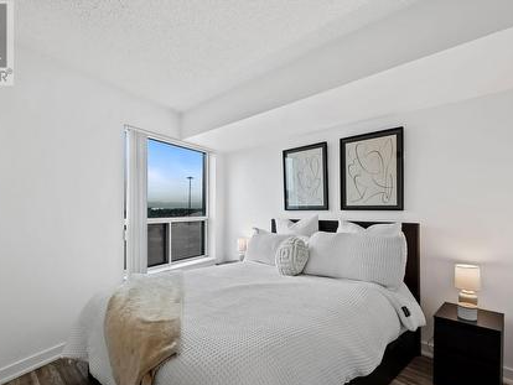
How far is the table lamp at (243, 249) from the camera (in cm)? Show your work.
Edge pixels: (242, 237), (242, 260)
True span ≈ 32.1 cm
Span in pixels = 260 − 237 = 23 px
Focal length ≈ 270 px
Depth = focal length × true span / span in pixels = 270 × 32.1 / 23 = 376.8 cm
